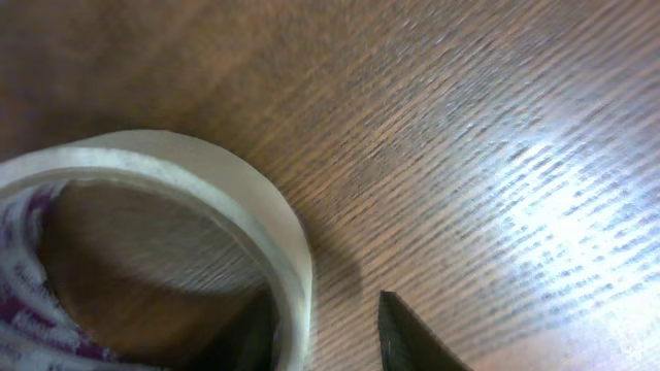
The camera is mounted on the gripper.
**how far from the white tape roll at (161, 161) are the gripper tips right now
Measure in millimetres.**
58

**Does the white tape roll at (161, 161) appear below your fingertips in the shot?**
no

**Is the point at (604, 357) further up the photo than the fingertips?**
no

